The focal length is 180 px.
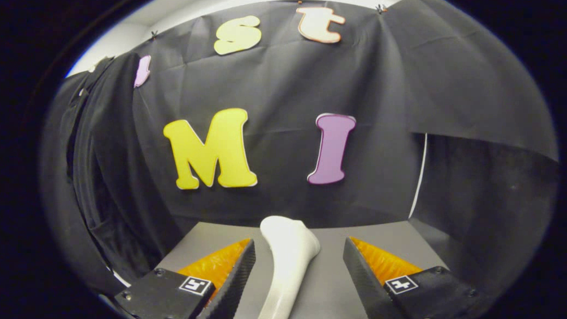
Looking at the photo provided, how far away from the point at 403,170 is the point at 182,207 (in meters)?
0.91

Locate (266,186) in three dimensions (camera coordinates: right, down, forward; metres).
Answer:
(-0.062, 0.109, 0.617)

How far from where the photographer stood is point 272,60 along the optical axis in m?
0.54

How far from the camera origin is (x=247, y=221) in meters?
0.65

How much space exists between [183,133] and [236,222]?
17.30 inches

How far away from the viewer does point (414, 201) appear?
572 mm

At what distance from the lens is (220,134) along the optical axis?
1.860 feet

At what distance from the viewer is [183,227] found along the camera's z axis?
667mm

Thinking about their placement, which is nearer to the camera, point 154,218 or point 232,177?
point 154,218

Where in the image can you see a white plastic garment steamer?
(286, 269)

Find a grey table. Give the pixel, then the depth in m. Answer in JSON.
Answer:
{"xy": [329, 295], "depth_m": 0.172}

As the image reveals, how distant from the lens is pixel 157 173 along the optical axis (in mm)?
620

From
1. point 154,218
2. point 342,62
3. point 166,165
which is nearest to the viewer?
point 154,218

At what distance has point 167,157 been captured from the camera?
1.976 ft

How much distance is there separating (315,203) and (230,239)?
39.6cm

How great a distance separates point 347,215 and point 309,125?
43.1cm

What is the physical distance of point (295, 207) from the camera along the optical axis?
0.64m

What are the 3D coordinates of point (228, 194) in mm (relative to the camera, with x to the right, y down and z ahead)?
(-204, 143, 624)

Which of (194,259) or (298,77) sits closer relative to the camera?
(194,259)
